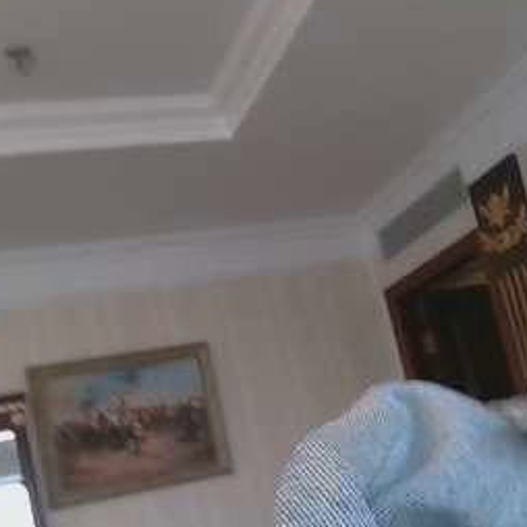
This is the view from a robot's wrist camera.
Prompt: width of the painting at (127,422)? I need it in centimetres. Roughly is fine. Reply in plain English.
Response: The estimated width of the painting at (127,422) is 82 centimetres.

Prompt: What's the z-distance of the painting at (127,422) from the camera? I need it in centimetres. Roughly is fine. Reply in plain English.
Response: The z-distance from the camera to the painting at (127,422) is 353 centimetres.

